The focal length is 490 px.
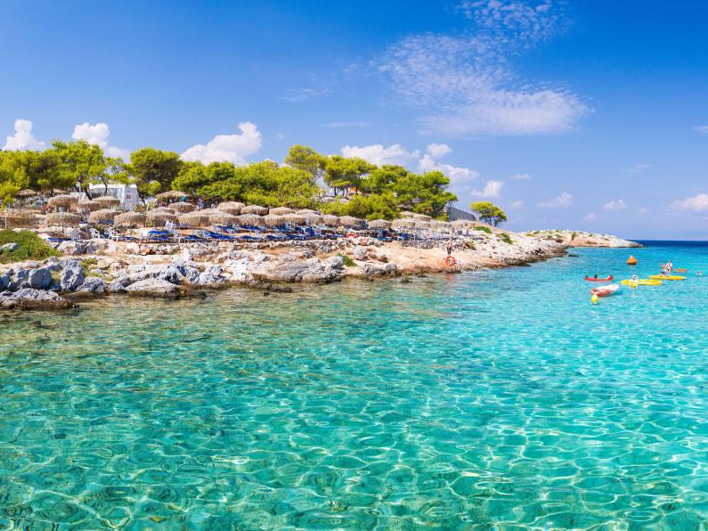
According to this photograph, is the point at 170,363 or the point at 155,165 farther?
the point at 155,165

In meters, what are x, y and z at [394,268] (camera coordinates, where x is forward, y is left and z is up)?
(36.74, -3.03, -0.23)

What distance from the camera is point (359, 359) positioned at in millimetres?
13437

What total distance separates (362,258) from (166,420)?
29.9 metres

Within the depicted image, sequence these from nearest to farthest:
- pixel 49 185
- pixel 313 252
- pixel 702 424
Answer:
pixel 702 424, pixel 313 252, pixel 49 185

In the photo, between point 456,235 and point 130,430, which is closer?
point 130,430

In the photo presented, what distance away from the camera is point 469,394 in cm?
1069

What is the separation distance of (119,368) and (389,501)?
27.8ft

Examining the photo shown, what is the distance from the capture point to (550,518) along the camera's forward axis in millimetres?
6101

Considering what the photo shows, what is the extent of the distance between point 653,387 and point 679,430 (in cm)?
267

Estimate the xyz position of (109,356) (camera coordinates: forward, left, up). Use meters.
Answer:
(13.15, 6.60, -2.47)

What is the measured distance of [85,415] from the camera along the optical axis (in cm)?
910

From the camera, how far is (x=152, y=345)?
14.6 m

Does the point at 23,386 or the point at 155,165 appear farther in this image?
the point at 155,165

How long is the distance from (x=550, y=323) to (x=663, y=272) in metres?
32.2

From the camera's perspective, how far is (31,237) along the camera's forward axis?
98.1 feet

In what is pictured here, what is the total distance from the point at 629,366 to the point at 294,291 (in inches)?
676

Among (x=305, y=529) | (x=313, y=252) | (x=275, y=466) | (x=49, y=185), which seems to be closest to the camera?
(x=305, y=529)

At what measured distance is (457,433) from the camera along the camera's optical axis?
863cm

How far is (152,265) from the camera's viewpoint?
27.7m

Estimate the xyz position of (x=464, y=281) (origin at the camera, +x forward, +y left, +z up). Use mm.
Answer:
(34138, -7588, -1076)

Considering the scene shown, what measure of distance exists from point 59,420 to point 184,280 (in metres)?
18.9

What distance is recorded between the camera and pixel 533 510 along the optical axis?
20.5 ft
